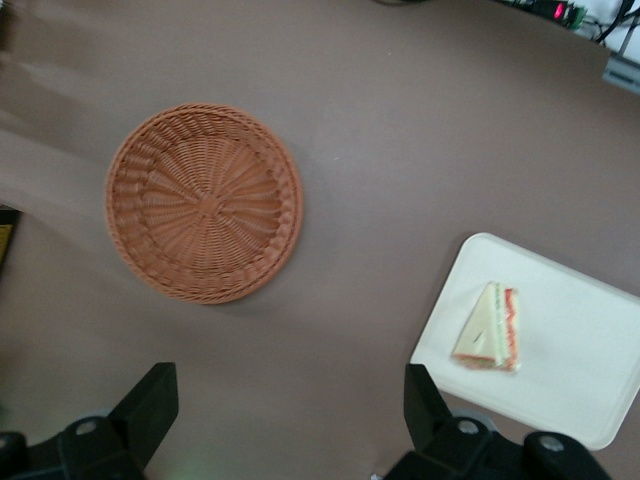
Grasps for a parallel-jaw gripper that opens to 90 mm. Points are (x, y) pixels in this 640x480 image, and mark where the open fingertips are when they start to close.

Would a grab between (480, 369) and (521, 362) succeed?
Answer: Yes

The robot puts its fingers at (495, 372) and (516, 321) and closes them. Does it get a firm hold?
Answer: Yes

